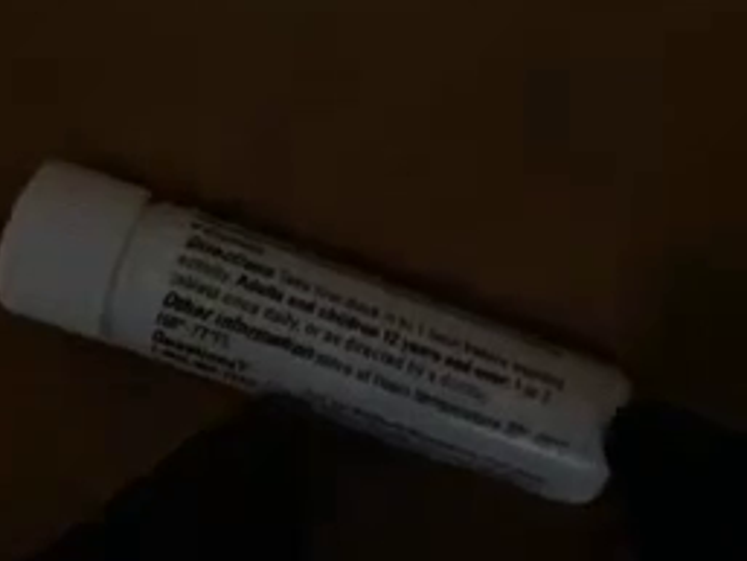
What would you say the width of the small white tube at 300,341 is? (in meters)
0.015 m
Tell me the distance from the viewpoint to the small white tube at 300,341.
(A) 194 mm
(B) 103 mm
B
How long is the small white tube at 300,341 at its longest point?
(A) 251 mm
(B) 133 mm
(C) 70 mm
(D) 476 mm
C
